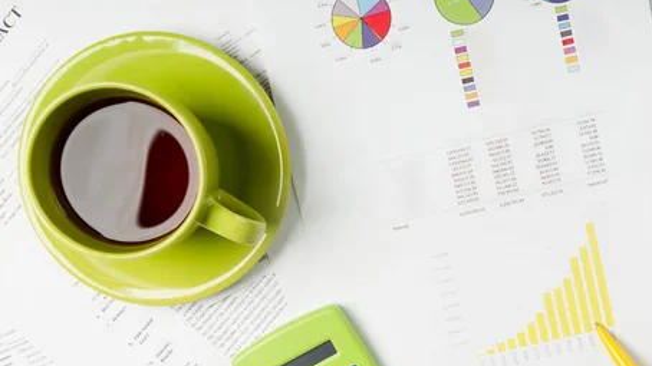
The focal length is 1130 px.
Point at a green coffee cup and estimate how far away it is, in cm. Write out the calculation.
Position in the image: (86, 240)
Edges: (26, 145), (264, 223)
Span in pixels = √((264 − 26)² + (223 − 145)²) = 250 px
Real span ≈ 12.4 cm
Distance from the camera = focal length × real span ÷ span in pixels = 1130 × 12.4 ÷ 250 = 56.0 cm
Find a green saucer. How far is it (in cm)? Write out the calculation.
Position in the image: (233, 144)
Edges: (175, 35), (187, 299)
Span in pixels = √((187 − 175)² + (299 − 35)²) = 264 px
Real span ≈ 14.1 cm
Distance from the camera = focal length × real span ÷ span in pixels = 1130 × 14.1 ÷ 264 = 60.4 cm
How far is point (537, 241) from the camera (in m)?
0.639
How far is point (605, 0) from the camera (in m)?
0.637
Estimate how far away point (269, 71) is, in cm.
62.0
